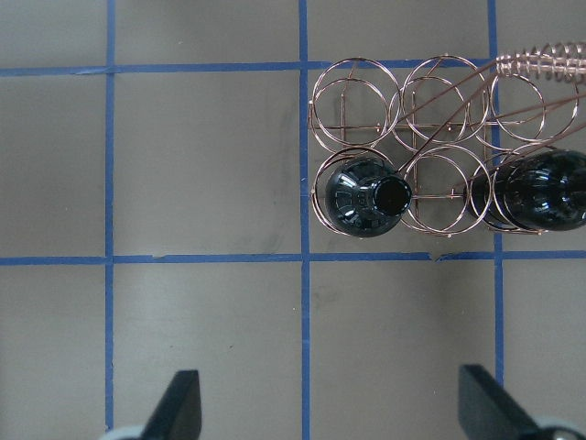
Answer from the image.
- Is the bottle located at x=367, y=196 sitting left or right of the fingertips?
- right
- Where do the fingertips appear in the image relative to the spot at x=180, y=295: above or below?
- below
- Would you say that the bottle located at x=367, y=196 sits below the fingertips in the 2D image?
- no
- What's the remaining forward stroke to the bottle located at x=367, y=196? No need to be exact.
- 5 inches
